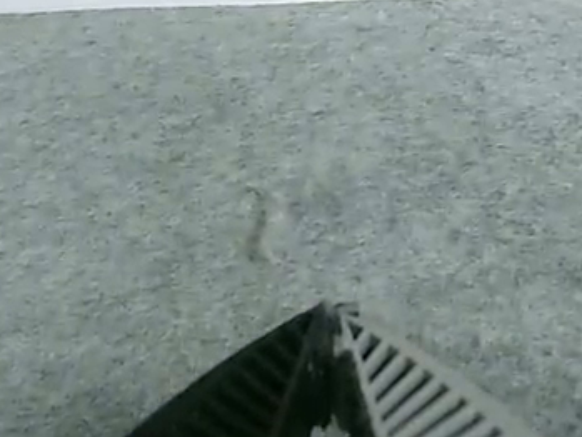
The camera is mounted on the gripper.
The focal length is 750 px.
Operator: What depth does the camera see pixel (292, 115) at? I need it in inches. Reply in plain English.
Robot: Pixel (292, 115) is at a depth of 14.4 in.
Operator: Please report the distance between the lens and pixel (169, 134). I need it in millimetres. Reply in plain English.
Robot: From the viewpoint of this photo, pixel (169, 134) is 368 mm away.
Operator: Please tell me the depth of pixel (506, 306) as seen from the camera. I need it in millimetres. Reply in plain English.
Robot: From where the picture was taken, pixel (506, 306) is about 255 mm away.
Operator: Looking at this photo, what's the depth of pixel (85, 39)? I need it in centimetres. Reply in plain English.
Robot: In camera coordinates, pixel (85, 39) has a depth of 45.5 cm.
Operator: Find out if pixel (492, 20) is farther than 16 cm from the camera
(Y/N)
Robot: Y
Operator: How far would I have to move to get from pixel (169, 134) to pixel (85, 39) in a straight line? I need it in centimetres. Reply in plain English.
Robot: A string stretched from pixel (169, 134) to pixel (85, 39) would measure 12.5 cm.
